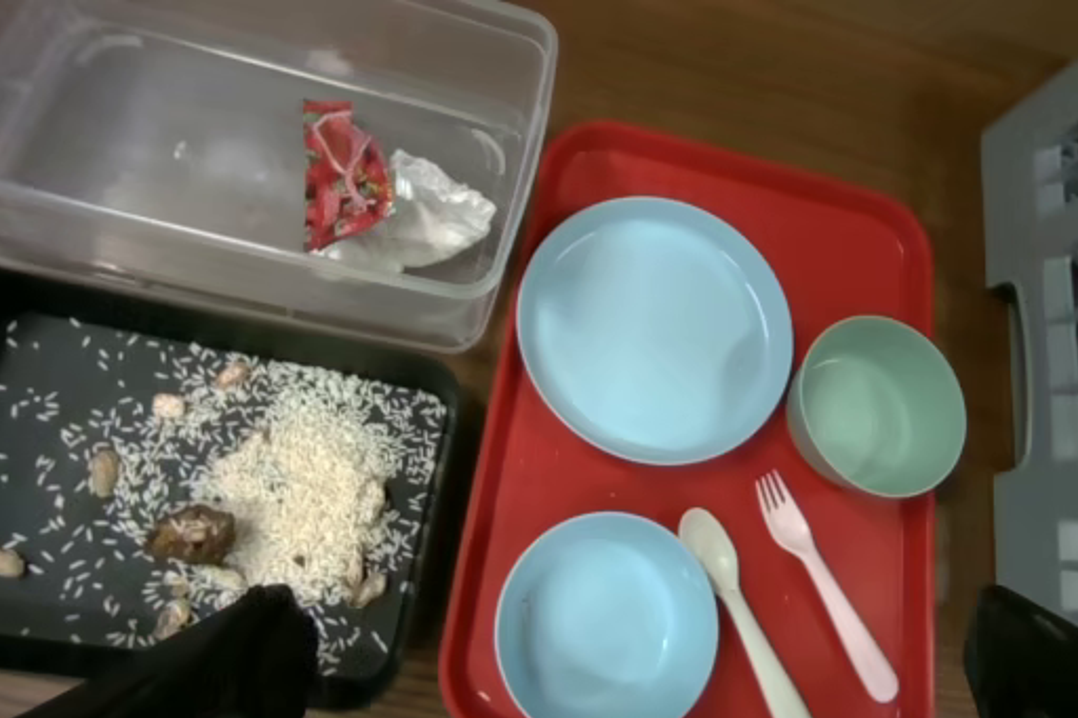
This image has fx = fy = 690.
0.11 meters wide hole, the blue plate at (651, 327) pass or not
No.
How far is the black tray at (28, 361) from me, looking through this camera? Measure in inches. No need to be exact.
15 inches.
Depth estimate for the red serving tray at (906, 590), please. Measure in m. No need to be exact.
0.45 meters.
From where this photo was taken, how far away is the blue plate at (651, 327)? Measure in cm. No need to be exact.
46 centimeters.
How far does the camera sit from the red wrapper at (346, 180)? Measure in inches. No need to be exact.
16 inches.
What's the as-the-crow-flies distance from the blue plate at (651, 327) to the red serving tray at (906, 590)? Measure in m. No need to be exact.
0.24 meters.
